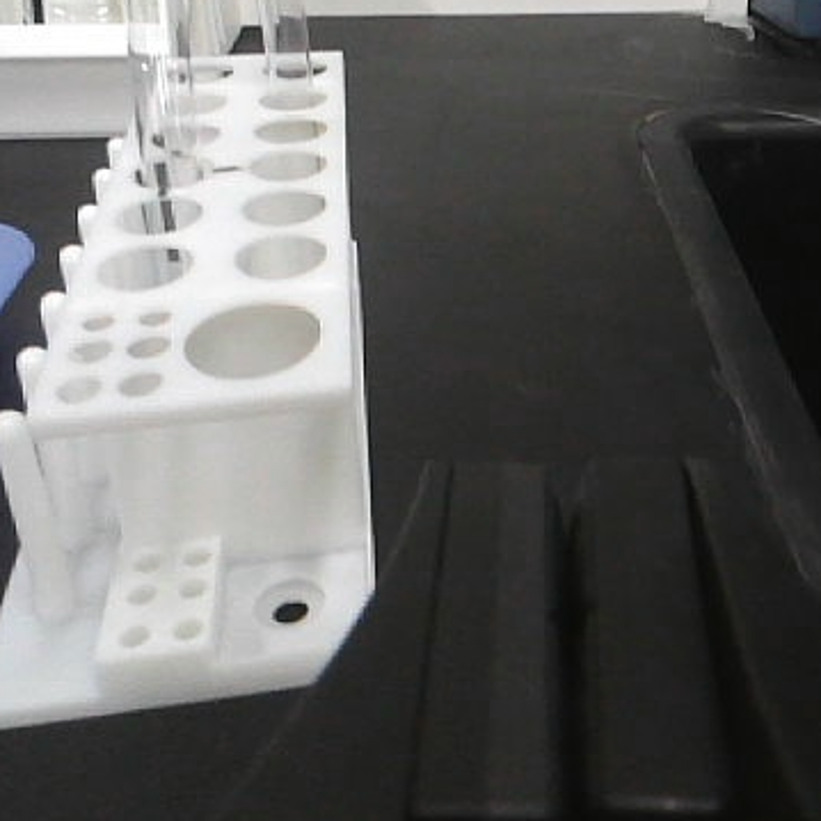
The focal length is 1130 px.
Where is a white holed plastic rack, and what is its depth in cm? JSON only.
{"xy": [184, 463], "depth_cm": 29.2}
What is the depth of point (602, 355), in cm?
43.6
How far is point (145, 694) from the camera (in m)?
0.288
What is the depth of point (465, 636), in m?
0.086
